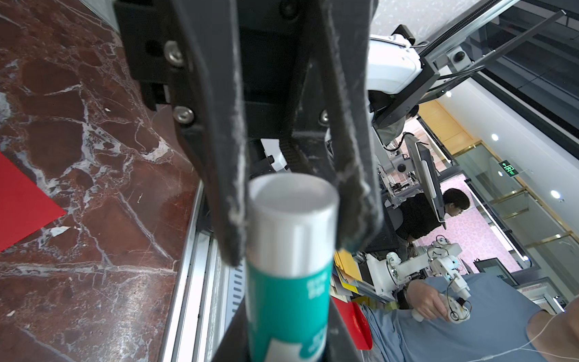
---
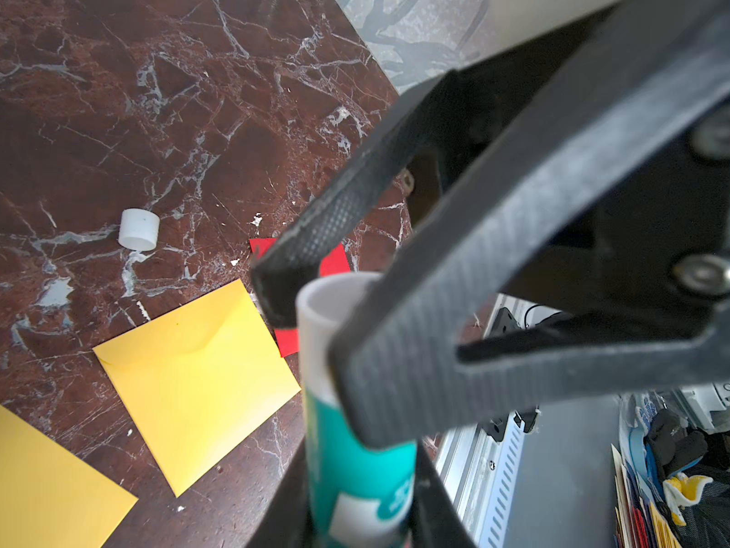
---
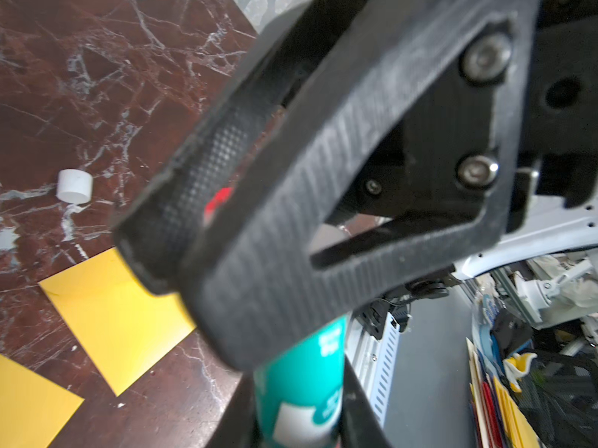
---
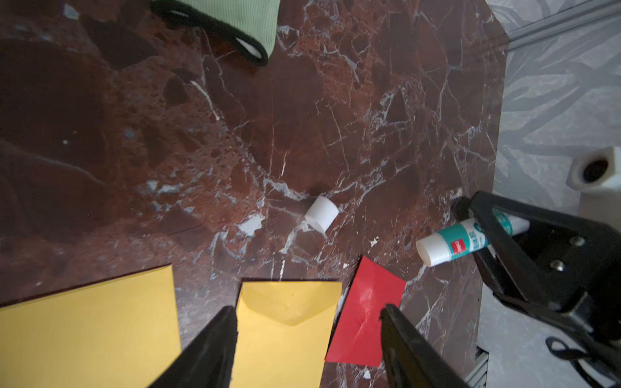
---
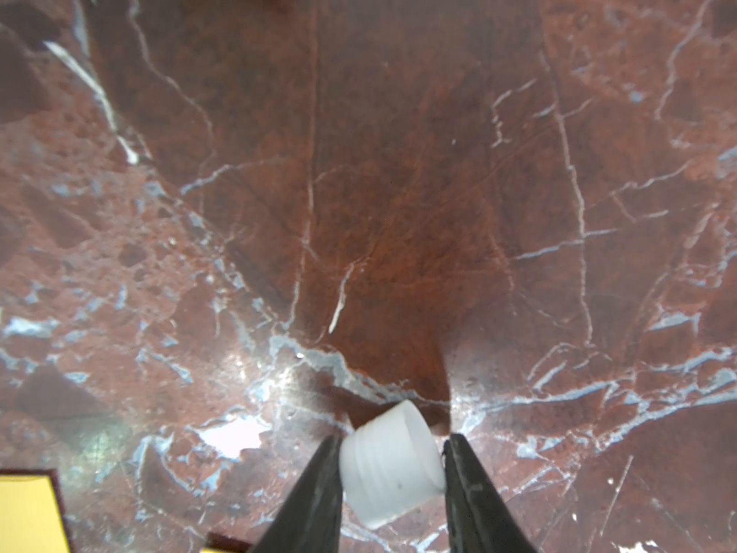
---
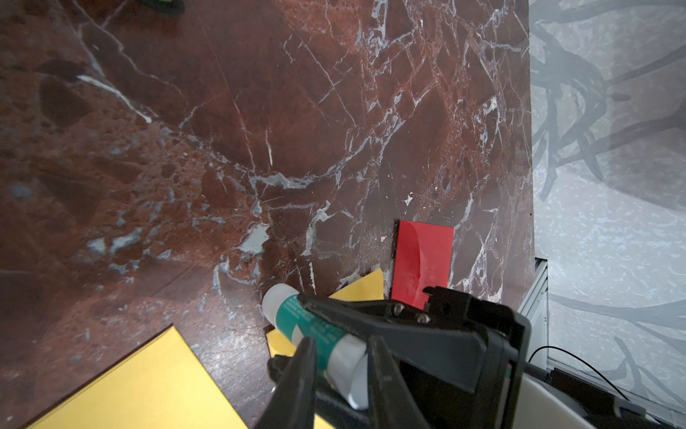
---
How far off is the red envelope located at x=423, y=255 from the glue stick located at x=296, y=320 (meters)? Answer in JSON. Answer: {"estimate_m": 0.179}
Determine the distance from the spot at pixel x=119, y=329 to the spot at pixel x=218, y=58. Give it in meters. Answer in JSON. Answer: {"estimate_m": 0.139}
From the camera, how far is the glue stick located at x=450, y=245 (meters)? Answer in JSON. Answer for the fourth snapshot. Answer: {"estimate_m": 0.172}
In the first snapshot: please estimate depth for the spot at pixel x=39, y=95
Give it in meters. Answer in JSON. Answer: {"estimate_m": 0.299}
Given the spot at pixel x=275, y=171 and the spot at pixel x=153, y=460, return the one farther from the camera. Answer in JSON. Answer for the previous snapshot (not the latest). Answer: {"estimate": "spot at pixel x=153, y=460"}
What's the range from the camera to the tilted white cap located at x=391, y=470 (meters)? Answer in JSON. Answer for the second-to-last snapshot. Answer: {"estimate_m": 0.079}
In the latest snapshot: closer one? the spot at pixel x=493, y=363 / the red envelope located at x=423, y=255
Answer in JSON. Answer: {"estimate": "spot at pixel x=493, y=363"}
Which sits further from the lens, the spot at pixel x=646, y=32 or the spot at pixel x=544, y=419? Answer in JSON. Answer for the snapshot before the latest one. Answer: {"estimate": "spot at pixel x=544, y=419"}
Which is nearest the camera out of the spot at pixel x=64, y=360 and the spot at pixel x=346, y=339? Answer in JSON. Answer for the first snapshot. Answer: {"estimate": "spot at pixel x=346, y=339"}
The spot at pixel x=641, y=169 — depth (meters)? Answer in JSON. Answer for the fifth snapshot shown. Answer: {"estimate_m": 0.078}
